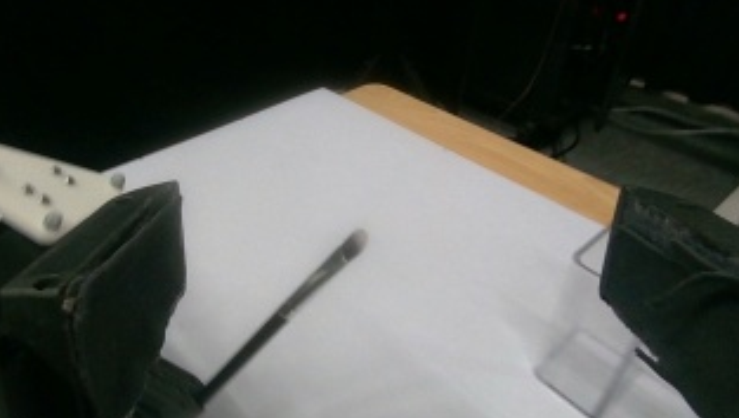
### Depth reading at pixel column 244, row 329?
about 355 mm

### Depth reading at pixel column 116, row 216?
about 77 mm

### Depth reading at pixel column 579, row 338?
about 295 mm

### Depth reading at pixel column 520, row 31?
about 1507 mm

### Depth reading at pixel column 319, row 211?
about 457 mm

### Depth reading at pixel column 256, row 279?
about 390 mm

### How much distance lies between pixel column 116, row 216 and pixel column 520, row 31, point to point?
about 1597 mm

